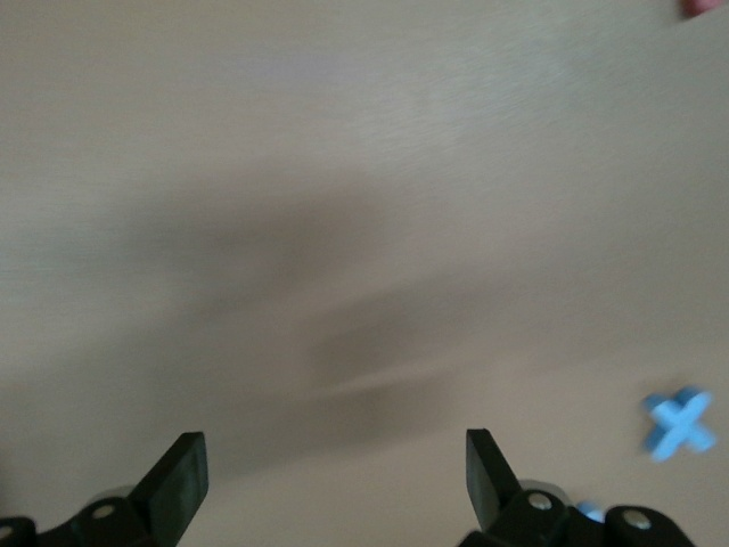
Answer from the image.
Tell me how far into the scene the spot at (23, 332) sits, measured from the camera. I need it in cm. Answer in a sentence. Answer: The camera is 20.0 centimeters from the spot at (23, 332).
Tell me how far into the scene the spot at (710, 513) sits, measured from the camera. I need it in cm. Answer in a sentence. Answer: The camera is 23.4 centimeters from the spot at (710, 513).
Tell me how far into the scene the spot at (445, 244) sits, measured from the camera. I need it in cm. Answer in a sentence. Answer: The camera is 19.4 centimeters from the spot at (445, 244).
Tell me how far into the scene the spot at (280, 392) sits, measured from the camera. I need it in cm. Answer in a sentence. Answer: The camera is 21.0 centimeters from the spot at (280, 392).
